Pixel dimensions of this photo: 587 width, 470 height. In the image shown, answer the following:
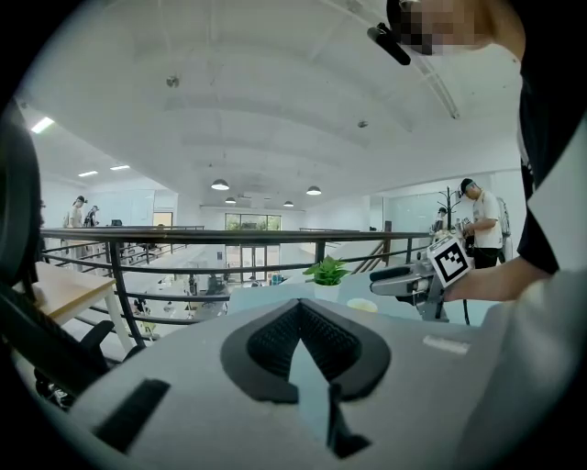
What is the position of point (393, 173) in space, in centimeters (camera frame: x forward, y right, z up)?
(313.8, 257.0, 157.7)

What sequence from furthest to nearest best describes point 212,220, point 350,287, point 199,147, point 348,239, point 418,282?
point 212,220
point 199,147
point 348,239
point 350,287
point 418,282

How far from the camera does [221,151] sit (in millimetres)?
3884

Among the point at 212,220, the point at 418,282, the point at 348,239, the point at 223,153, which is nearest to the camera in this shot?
the point at 418,282

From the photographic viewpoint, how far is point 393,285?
0.720ft

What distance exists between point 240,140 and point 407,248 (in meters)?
4.784

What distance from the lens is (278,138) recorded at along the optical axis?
3576mm

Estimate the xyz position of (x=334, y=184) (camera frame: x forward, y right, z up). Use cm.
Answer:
(553.2, 150.9, 203.2)

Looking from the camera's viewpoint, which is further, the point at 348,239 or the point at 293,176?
the point at 293,176

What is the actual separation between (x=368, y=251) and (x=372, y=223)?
8.693ft

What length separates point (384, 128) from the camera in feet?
8.961

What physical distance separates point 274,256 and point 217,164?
584.8cm

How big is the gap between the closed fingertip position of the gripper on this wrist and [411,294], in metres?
0.235

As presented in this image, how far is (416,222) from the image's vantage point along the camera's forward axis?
4004 millimetres

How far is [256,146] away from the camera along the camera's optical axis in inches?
153.55

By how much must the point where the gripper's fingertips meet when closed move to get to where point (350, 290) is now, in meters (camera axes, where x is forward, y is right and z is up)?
(0.525, 0.252, -0.234)

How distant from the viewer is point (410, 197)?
13.686ft

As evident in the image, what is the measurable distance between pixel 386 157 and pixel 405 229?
2.748 m

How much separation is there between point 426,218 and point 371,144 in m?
3.043

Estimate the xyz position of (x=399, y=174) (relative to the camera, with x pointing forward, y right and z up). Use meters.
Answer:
(2.996, 2.634, 1.505)

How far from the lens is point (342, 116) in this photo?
2.621m

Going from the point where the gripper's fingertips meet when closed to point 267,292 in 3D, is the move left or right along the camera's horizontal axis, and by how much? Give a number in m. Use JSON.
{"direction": "left", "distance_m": 0.151}

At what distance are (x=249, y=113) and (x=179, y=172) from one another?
10.698ft

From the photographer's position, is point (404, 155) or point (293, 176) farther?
point (293, 176)

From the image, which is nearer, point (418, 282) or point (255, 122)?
point (418, 282)

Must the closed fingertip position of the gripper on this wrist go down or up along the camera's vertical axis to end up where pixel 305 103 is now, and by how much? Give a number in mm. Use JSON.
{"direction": "up", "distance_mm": 2819}

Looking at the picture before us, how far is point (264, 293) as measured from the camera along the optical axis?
1.952ft
